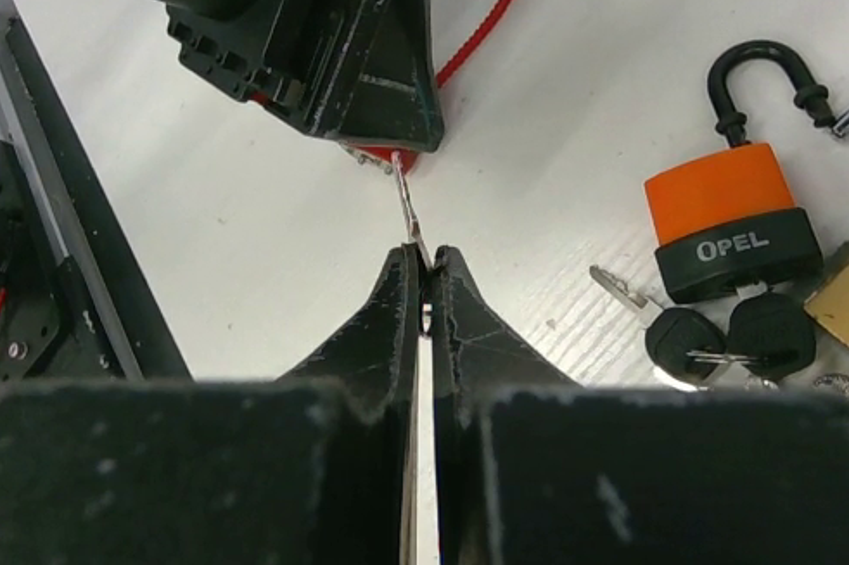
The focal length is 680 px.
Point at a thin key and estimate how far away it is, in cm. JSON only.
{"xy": [642, 306], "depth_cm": 22.9}
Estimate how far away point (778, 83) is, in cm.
23.1
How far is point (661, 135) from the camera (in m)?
0.247
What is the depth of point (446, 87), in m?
0.306
